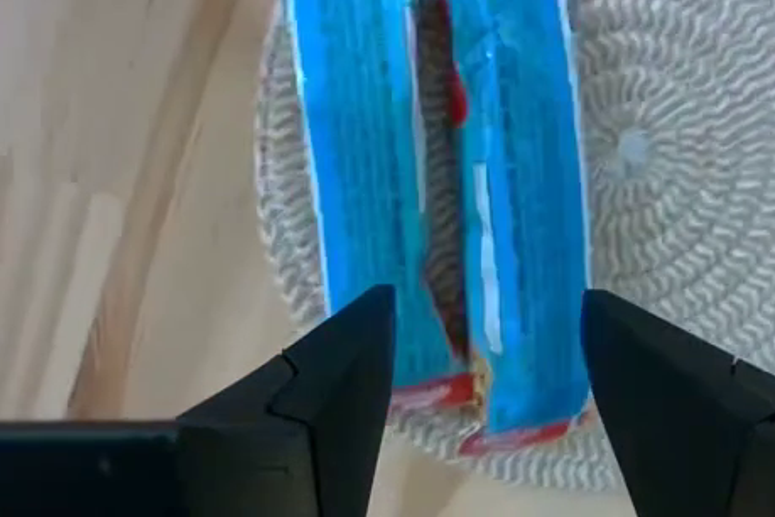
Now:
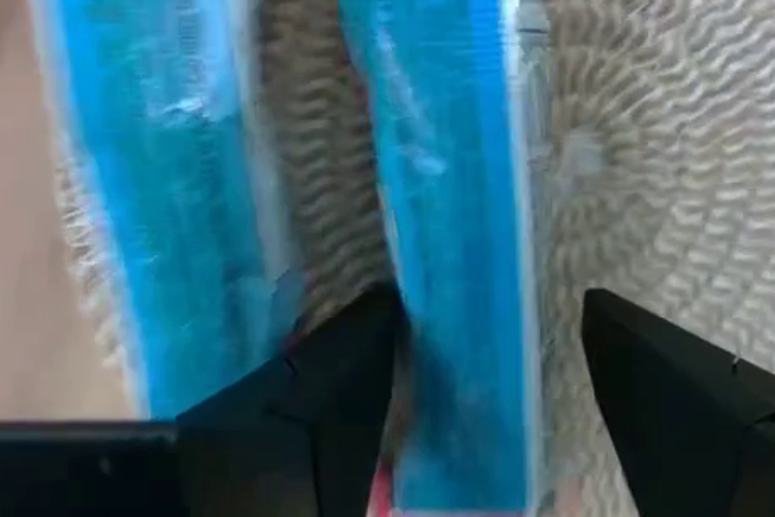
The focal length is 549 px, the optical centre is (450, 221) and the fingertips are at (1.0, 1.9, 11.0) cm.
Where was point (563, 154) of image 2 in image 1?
[618, 147]
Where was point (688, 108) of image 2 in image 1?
[715, 116]
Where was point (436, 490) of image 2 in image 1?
[511, 415]
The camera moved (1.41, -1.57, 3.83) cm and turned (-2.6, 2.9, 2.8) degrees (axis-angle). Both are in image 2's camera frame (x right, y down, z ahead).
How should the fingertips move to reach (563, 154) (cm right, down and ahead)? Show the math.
Same point in image 1: (618, 147)
Lens distortion: small
Corrected for the turn = (618, 147) rotated by (2.6, -2.9, -2.8) degrees = (585, 115)
Disparity in y = 115 - 154 = -39 px
Pixels from centre = 115 - 221 = -106 px
Depth = (focal length * move down - pixels from centre * move ahead) / disparity = (549 * (-1.57) - (-106) * 3.83) / (-39) = (-861.93 - (-405.98)) / (-39) = -455.95 / (-39) = 11.7 cm
Right of the camera = (x - centre x) * depth / focal length = (563 - 450) * 11.7 / 549 = 2.4 cm
Down from the camera = (y - centre y) * depth / focal length = (154 - 221) * 11.7 / 549 = -1.4 cm
From the fingertips = (right, down, depth) - fingertips = (2.4, -1.4, 11.7) - (1.0, 1.9, 11.0) = (1.4, -3.3, 0.7) cm
If I closed now, would that point be between the fingertips? no
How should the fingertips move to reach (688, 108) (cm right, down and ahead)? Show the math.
Same point in image 1: (715, 116)
Lens distortion: small
Corrected for the turn = (715, 116) rotated by (2.6, -2.9, -2.8) degrees = (678, 81)
Disparity in y = 81 - 108 = -27 px
Pixels from centre = 81 - 221 = -140 px
Depth = (focal length * move down - pixels from centre * move ahead) / disparity = (549 * (-1.57) - (-140) * 3.83) / (-27) = (-861.93 - (-536.2)) / (-27) = -325.73 / (-27) = 12.1 cm
Right of the camera = (x - centre x) * depth / focal length = (688 - 450) * 12.1 / 549 = 5.2 cm
Down from the camera = (y - centre y) * depth / focal length = (108 - 221) * 12.1 / 549 = -2.5 cm
From the fingertips = (right, down, depth) - fingertips = (5.2, -2.5, 12.1) - (1.0, 1.9, 11.0) = (4.2, -4.4, 1.1) cm
If I closed now, would that point be between the fingertips? no
